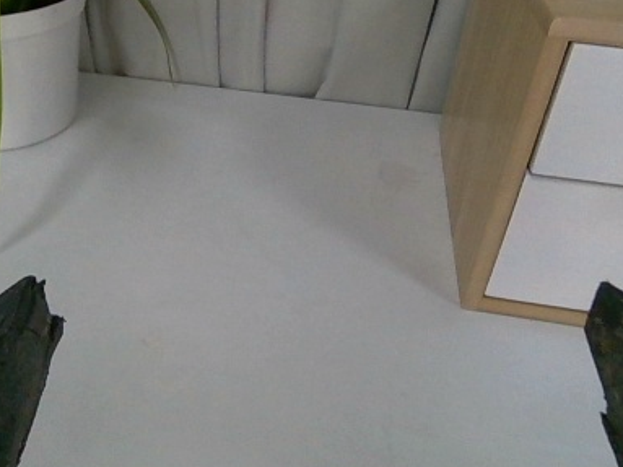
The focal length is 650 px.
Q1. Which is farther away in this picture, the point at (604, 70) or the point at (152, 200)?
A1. point at (152, 200)

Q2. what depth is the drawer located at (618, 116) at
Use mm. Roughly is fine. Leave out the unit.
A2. 361

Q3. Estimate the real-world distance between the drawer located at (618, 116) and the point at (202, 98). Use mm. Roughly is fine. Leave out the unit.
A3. 434

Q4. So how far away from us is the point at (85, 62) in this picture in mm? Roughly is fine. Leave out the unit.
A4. 704

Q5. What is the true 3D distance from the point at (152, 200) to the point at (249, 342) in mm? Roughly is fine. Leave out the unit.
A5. 170

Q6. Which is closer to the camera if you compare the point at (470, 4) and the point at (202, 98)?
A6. point at (470, 4)

